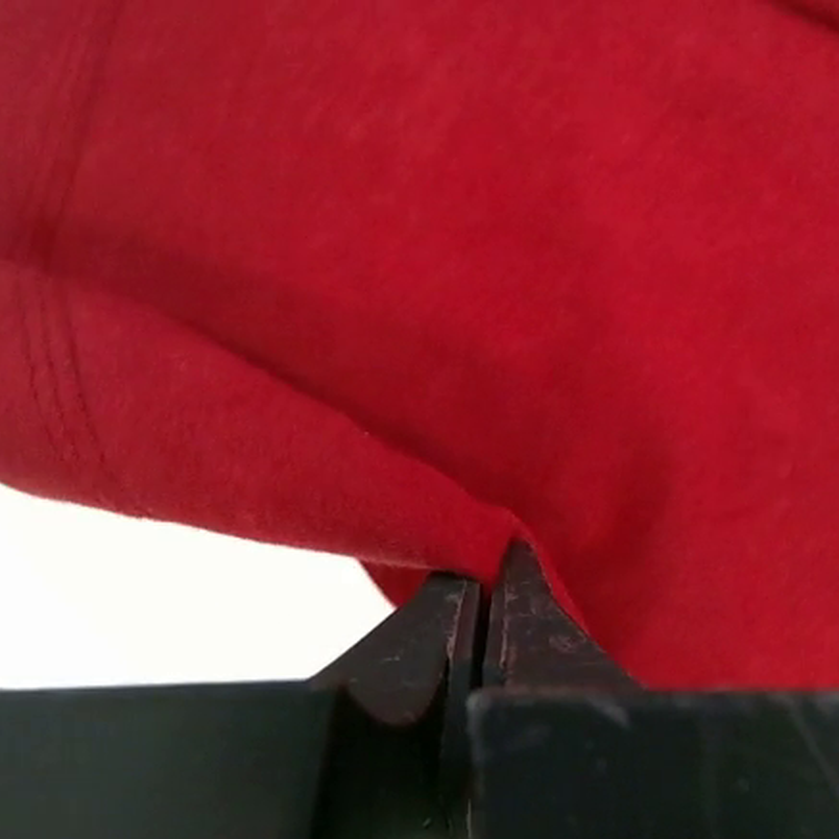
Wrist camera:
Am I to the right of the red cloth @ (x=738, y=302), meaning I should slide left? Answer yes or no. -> no
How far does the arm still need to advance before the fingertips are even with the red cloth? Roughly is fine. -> Around 3 inches forward.
